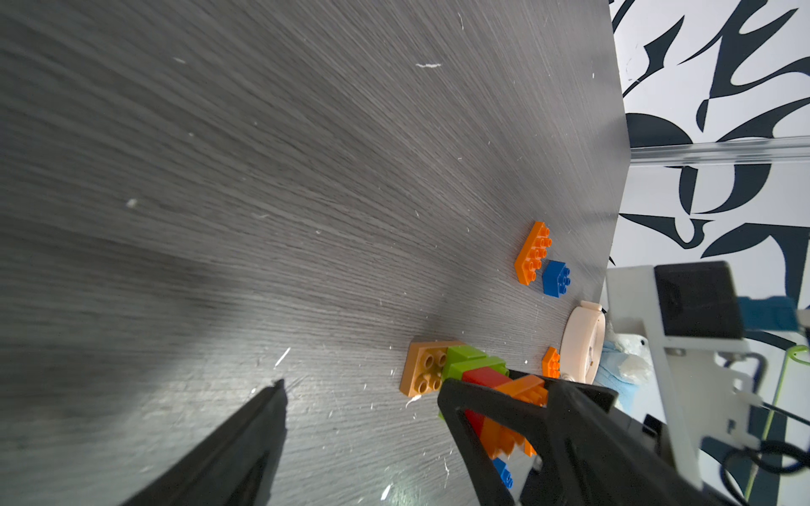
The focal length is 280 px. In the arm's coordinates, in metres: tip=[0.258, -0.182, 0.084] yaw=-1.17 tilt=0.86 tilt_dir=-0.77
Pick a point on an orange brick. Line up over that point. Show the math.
Orange brick: pixel (533, 254)
Going straight down, the gripper lands at: (309, 335)
Gap right in the picture ≈ 0.246 m
Gap up in the picture ≈ 0.004 m
Picture right, in the arm's axes = (cos(yaw), sin(yaw)) = (cos(-1.17), sin(-1.17)) = (0.390, -0.921)
Picture up, in the arm's axes = (-sin(yaw), cos(yaw)) = (0.921, 0.390)
Move = gap right × picture right + gap up × picture up = 0.246 × (0.390, -0.921) + 0.004 × (0.921, 0.390) = (0.100, -0.225) m
New position = tip + move = (0.258, -0.182) + (0.100, -0.225) = (0.358, -0.407) m
Length of the move = √(0.100² + (-0.225)²) = 0.246 m
Lined up before moving (within 0.02 m)? 0.246 ≥ 0.02, so no
